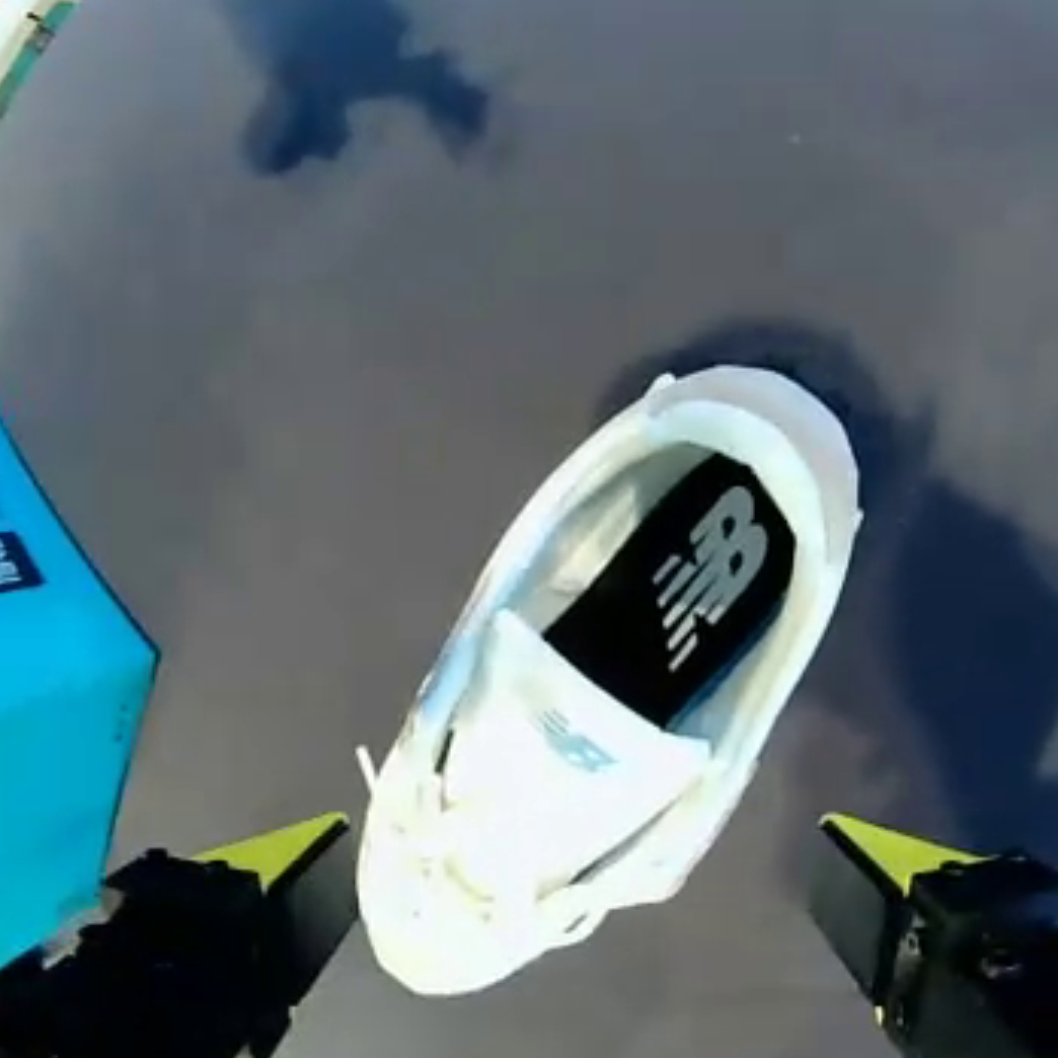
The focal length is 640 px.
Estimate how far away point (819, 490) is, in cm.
12.5
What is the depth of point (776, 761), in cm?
25.0
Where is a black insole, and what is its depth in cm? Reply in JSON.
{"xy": [697, 582], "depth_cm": 20.9}
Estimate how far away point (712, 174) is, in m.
0.225
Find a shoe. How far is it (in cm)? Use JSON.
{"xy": [615, 673], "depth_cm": 21.9}
